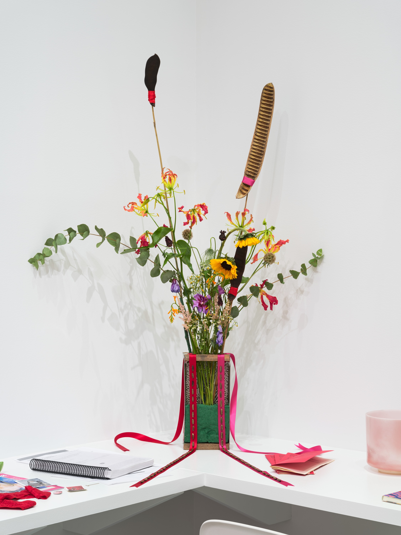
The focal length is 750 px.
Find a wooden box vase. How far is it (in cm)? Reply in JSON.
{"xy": [207, 410], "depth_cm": 211.3}
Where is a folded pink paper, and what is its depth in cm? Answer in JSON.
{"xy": [295, 456], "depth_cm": 196.5}
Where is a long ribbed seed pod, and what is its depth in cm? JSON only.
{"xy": [258, 141], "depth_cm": 219.5}
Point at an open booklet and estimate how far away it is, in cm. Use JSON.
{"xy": [89, 463], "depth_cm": 190.5}
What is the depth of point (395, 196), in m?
2.059
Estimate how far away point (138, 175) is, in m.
2.423
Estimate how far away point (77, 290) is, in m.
2.225
